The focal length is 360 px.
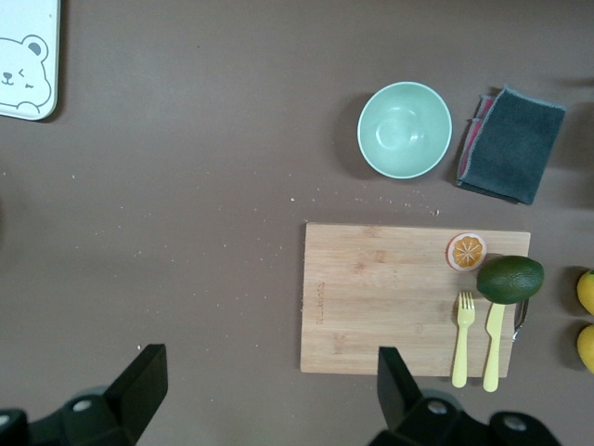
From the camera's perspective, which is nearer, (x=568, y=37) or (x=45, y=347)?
(x=568, y=37)

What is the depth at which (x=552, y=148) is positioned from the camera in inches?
20.05

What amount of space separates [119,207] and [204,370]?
288 millimetres

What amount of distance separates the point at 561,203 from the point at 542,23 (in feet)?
0.819

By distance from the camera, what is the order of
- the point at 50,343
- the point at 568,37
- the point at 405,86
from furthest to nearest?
the point at 50,343, the point at 568,37, the point at 405,86

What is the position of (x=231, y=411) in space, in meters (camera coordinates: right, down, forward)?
(-0.112, 0.309, 0.592)

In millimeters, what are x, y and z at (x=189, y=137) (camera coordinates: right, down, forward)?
(-156, -123, 510)

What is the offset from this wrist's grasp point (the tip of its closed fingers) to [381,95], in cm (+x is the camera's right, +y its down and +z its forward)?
(11.5, -22.3, 28.9)

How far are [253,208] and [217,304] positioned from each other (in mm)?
161

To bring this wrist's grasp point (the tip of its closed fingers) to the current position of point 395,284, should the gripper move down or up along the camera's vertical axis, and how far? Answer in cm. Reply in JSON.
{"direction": "down", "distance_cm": 3.0}

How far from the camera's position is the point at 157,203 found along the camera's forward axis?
528 millimetres

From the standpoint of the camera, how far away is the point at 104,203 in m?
0.528

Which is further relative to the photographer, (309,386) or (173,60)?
(309,386)

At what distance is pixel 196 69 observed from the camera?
49.3 centimetres

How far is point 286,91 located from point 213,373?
0.451 metres

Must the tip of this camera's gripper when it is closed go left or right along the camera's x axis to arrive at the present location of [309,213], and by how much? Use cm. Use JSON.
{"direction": "right", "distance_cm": 2.6}

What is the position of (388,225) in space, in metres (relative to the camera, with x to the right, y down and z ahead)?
(0.131, 0.001, 0.527)

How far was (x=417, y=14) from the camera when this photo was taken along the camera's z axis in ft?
1.570

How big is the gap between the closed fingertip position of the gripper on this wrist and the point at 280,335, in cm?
41.8

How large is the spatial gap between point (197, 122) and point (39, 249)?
0.313 m

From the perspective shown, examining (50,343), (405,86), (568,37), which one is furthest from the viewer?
(50,343)

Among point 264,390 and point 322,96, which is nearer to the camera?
point 322,96

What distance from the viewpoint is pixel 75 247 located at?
1.776ft

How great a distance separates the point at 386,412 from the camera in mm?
132

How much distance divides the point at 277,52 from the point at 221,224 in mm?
254

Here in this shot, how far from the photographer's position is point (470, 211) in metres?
0.527

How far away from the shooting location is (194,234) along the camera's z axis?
536mm
